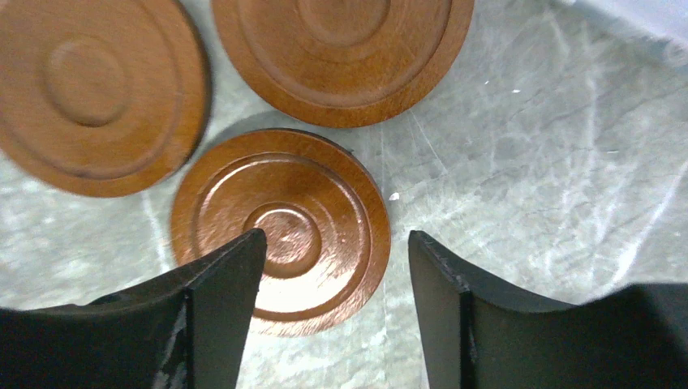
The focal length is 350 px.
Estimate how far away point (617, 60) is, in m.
0.160
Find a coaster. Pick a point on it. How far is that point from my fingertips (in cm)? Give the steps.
Where the fingertips would meet: pixel (336, 237), depth ≈ 14.9 cm
Coaster: pixel (278, 181), depth ≈ 16.8 cm
Forward = object depth − fingertip depth = 16.8 − 14.9 = 1.9 cm
Right of the fingertips ≈ -2.9 cm
Down from the fingertips ≈ -2.4 cm
Straight-line distance = √(forward² + right² + down²) = √(1.9² + (-2.9)² + (-2.4)²) = 4.2 cm
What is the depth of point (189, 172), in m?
0.167
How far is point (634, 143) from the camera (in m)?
0.171
